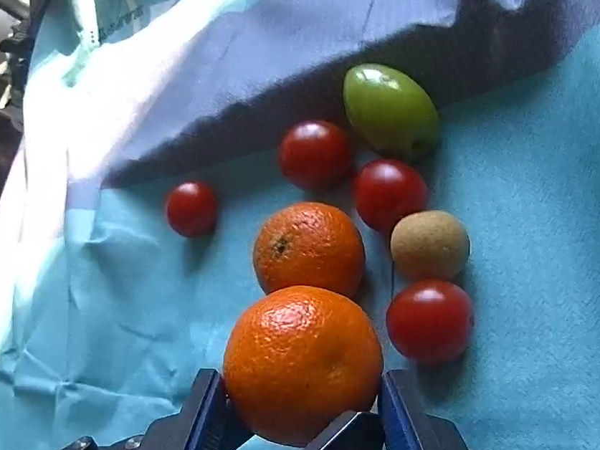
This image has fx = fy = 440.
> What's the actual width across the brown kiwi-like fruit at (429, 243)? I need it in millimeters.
27 mm
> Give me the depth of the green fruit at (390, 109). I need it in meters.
0.158 m
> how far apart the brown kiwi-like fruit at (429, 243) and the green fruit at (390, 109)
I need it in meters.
0.056 m
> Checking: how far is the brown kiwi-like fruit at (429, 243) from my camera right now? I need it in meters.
0.139 m
